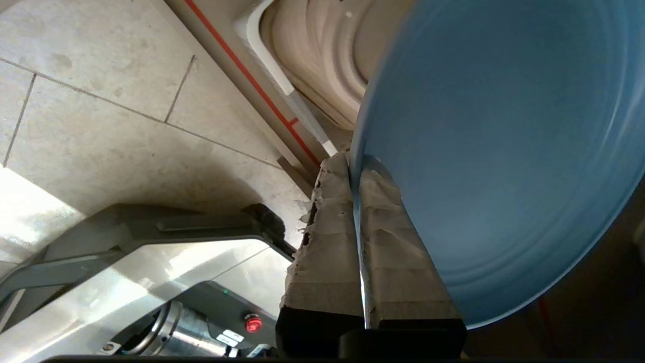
Guess how far the dish @ (503, 151) is from the lens.
Answer: about 0.194 m
Compare the depth of the point at (108, 242) and the point at (17, 166). Which is farther?
Answer: the point at (17, 166)
Which object lies further away from the lens, the point at (455, 112) or the point at (302, 24)?
Answer: the point at (302, 24)
Give me the depth of the point at (502, 306).
Answer: about 0.191 m
Depth reading at the point at (12, 39)?
Answer: about 0.455 m
